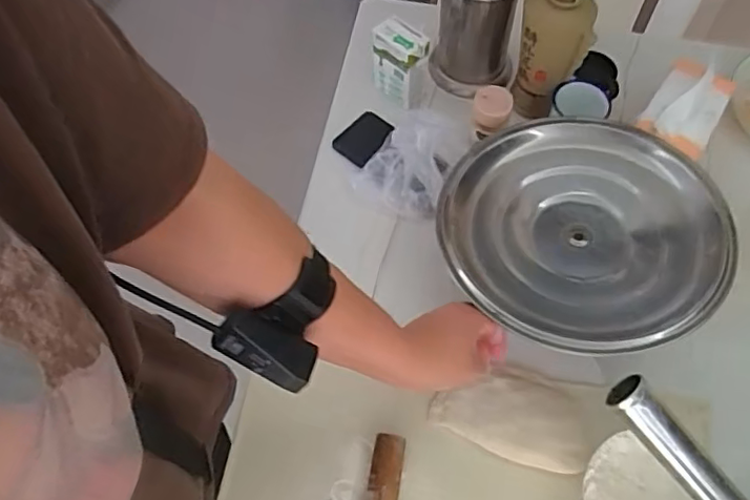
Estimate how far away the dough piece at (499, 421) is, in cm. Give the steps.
Endpoints: (431, 399), (589, 453)
Actual size ≈ 17.4 cm
Size in pixels = sqrt((589 - 431)^2 + (453 - 399)^2) = 167 px
Focal length ≈ 610 px
Depth = focal length * actual size / size in pixels = 610 * 17.4 / 167 = 63.6 cm
